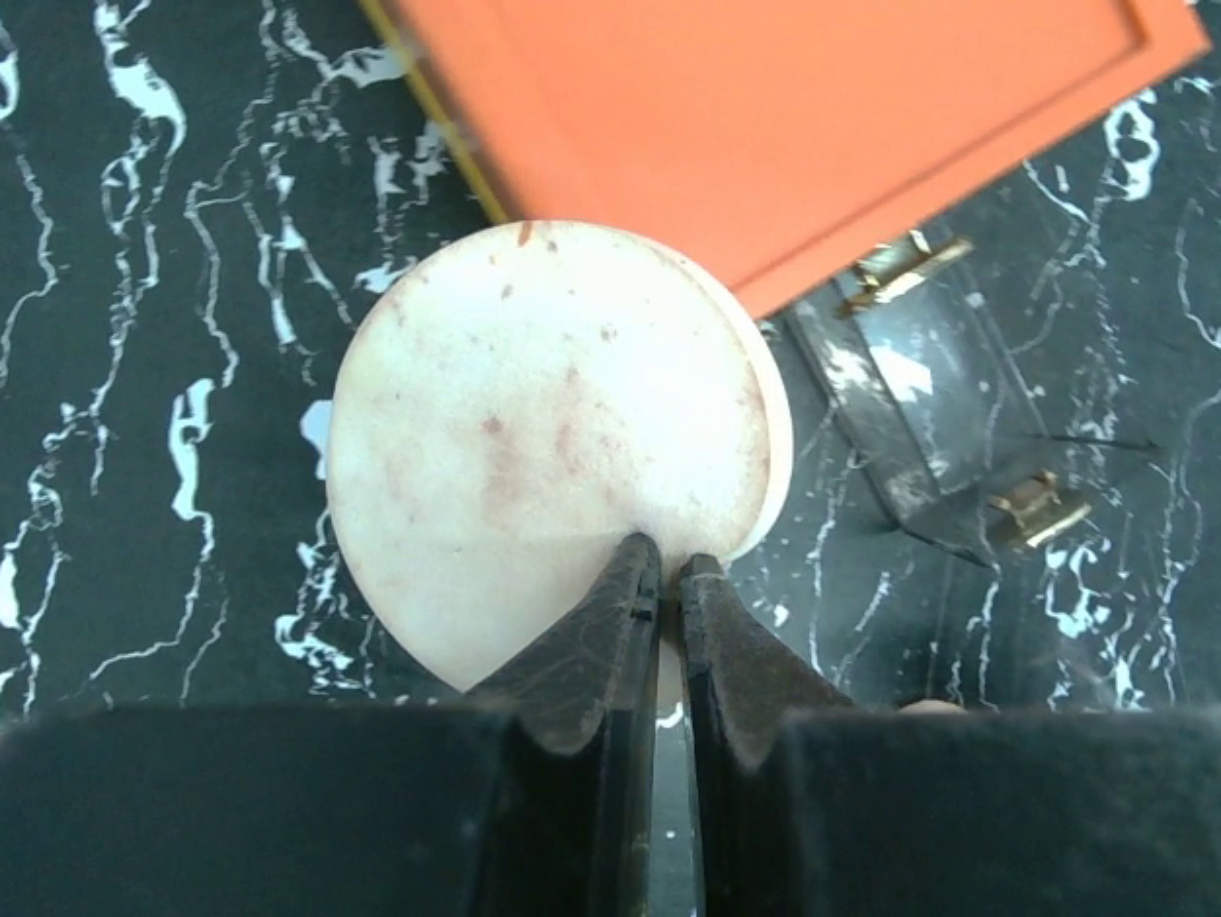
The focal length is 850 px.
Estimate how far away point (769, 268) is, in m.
0.188
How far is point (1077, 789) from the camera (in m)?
0.032
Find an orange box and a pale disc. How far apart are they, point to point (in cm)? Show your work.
Orange box: at (746, 118), depth ≈ 18.6 cm
Pale disc: at (560, 418), depth ≈ 14.0 cm
Gap in the image plane ≈ 7.7 cm
Depth gap = 18.6 − 14.0 = 4.6 cm
Straight-line distance = √(gap in the image plane² + depth gap²) = √(7.7² + 4.6²) = 9.0 cm
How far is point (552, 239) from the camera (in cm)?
13.7
